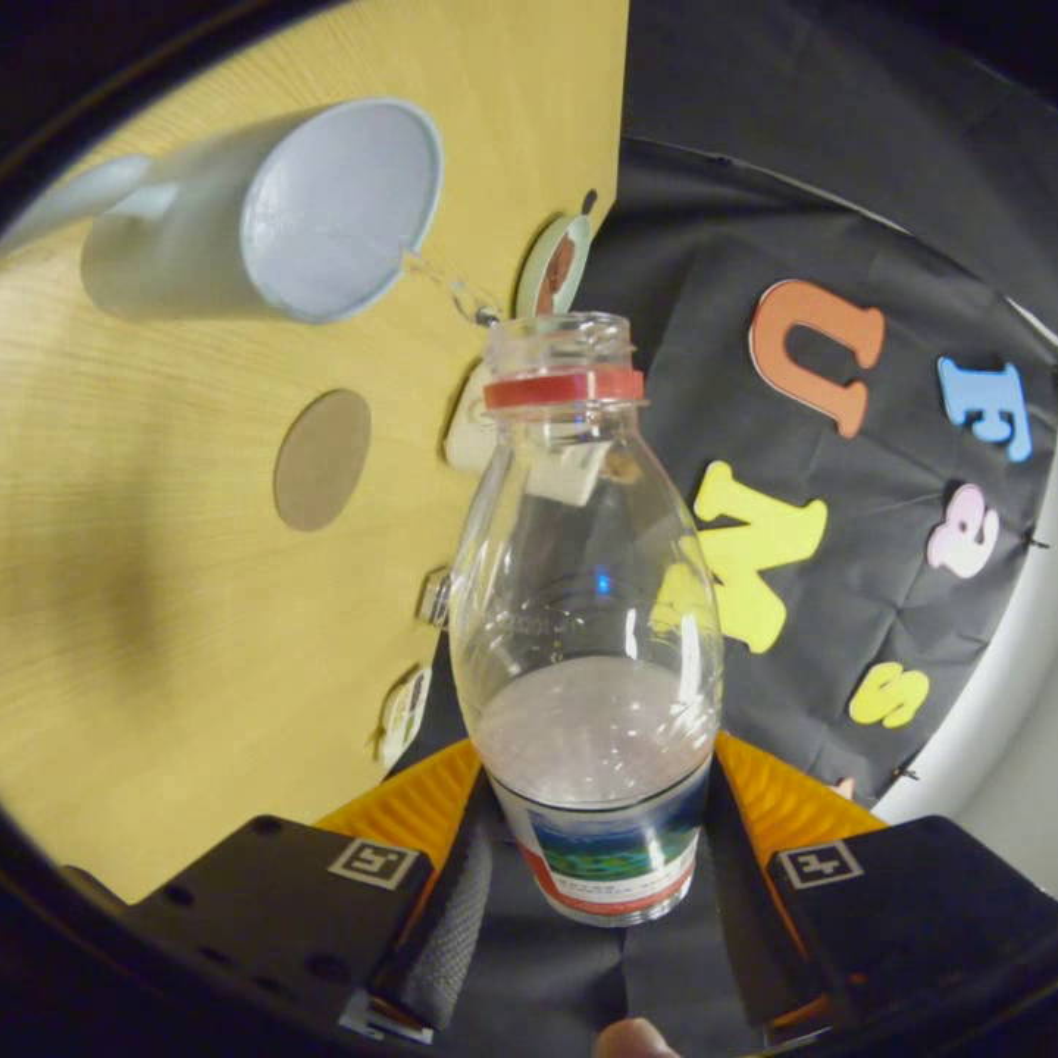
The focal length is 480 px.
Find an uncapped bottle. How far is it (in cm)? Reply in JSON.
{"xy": [587, 617], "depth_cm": 8.7}
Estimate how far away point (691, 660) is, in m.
0.09
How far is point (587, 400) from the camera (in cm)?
8.4
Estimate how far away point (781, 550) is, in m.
0.90
